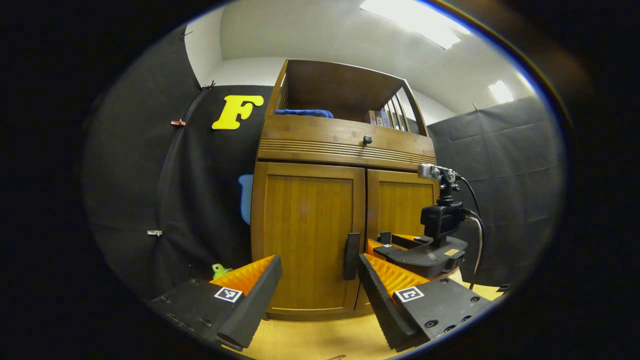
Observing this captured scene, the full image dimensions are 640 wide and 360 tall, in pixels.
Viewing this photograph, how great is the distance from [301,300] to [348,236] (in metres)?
0.262

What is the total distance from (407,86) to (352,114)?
1.360 feet

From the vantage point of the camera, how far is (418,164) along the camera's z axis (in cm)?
43.0

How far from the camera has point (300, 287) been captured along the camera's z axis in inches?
13.22

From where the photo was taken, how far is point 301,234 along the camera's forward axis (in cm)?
36.0

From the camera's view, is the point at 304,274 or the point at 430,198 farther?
the point at 430,198

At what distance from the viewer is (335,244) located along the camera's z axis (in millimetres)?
367

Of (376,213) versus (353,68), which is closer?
(376,213)

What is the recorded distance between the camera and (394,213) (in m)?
0.404

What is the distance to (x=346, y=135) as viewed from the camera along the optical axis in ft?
1.392

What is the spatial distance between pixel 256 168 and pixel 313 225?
208mm

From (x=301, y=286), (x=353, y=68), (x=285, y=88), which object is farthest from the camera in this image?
(x=285, y=88)

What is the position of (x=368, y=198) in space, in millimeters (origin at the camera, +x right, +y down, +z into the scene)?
(129, 49, 398)

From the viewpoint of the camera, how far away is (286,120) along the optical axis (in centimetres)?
41.1

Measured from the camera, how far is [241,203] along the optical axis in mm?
792

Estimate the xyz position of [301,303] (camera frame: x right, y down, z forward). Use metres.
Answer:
(-0.050, 0.391, 0.328)

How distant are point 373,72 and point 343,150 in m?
0.588

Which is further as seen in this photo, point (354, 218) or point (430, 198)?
point (430, 198)

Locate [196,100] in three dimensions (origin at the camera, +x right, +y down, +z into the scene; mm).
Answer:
(-865, -652, 732)

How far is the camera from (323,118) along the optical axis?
0.430 metres

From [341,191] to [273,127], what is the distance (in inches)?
10.38

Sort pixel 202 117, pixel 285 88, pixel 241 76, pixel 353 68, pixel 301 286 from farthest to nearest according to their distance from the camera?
1. pixel 241 76
2. pixel 202 117
3. pixel 285 88
4. pixel 353 68
5. pixel 301 286

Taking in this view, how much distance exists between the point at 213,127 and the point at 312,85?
64.4 cm
